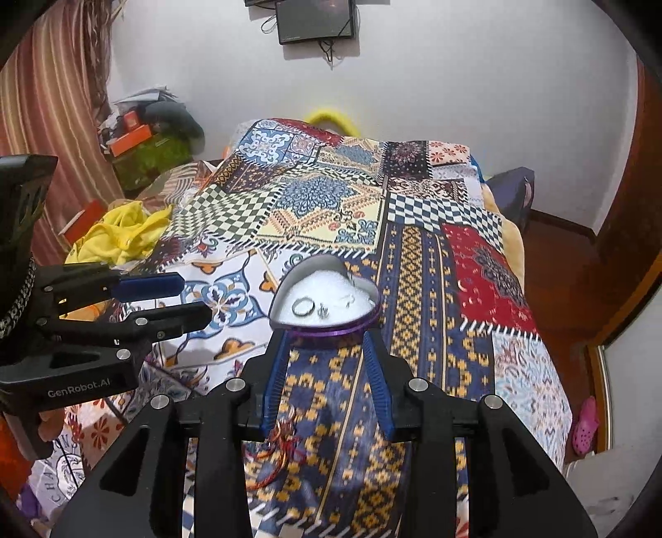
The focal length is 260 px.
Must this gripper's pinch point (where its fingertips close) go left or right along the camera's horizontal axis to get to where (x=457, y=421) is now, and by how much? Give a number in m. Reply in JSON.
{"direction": "right", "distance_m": 0.041}

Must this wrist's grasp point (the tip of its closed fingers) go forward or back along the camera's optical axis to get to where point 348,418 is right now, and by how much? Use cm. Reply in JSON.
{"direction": "forward", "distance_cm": 4.3}

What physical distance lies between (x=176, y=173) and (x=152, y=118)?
60.9cm

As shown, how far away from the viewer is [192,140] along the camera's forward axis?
4.933ft

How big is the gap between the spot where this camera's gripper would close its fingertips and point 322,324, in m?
0.08

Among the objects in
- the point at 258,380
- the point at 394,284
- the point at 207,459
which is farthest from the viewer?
the point at 394,284

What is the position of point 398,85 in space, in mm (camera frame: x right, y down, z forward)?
(391, -972, 1016)

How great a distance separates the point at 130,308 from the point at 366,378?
10.23 inches

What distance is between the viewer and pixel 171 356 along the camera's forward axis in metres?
0.20

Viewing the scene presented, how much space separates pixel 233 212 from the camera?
1.313 ft

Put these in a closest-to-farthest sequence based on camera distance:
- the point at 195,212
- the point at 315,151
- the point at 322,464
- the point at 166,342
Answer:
1. the point at 322,464
2. the point at 166,342
3. the point at 195,212
4. the point at 315,151

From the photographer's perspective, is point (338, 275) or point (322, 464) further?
point (338, 275)

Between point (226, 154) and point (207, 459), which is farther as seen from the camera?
point (226, 154)

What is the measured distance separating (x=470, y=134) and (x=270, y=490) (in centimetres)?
157.0

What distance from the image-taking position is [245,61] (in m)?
1.05

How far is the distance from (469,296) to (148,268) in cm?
41.3

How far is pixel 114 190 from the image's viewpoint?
1315 mm

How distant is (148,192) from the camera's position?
100.5cm

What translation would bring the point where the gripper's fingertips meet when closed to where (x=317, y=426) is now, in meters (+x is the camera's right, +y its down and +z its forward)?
(-0.005, 0.080, 0.042)

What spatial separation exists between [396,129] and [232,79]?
1.02 m

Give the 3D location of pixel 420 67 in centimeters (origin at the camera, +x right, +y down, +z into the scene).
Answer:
(49.3, -103.7, 90.4)

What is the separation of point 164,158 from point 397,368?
70.97 inches

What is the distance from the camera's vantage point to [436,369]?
0.19 metres

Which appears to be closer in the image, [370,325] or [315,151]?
[370,325]

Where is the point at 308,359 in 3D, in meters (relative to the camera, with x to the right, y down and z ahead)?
(-0.013, 0.074, 0.215)

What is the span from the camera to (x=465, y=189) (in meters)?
0.54

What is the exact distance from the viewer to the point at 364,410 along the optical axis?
173 millimetres
